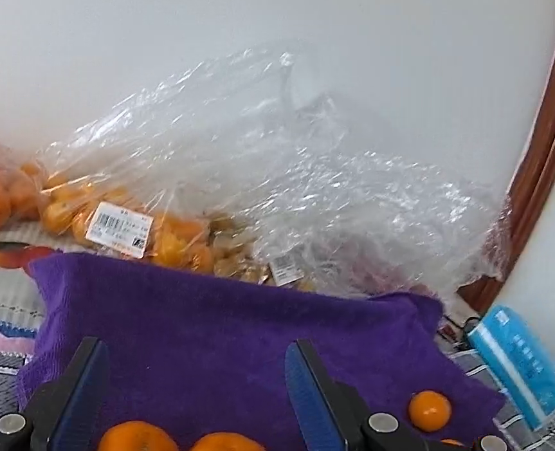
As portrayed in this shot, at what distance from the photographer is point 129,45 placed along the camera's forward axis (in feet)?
1.154

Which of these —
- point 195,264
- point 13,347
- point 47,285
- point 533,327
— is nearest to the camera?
point 13,347

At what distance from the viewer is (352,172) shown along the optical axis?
1.225 feet

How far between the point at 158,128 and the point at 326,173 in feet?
0.541

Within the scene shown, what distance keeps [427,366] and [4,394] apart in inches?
13.57

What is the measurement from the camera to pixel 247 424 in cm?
22.4

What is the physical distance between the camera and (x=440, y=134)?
0.539m

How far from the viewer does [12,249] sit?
0.885 ft

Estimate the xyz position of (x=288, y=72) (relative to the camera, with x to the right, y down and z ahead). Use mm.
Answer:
(13, -131, 324)

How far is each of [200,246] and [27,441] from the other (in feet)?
0.976

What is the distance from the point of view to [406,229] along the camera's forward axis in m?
0.386

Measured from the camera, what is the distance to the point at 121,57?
0.354m

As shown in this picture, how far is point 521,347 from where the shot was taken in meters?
0.383

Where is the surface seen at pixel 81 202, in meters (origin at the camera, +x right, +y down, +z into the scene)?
(-0.174, -0.022, 0.323)

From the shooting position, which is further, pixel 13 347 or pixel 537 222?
pixel 537 222

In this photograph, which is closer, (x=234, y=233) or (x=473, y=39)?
(x=234, y=233)

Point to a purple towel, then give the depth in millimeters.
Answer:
[218,340], 284 millimeters

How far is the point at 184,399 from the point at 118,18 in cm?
35.2

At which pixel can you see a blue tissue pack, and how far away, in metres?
[521, 365], 0.375 metres
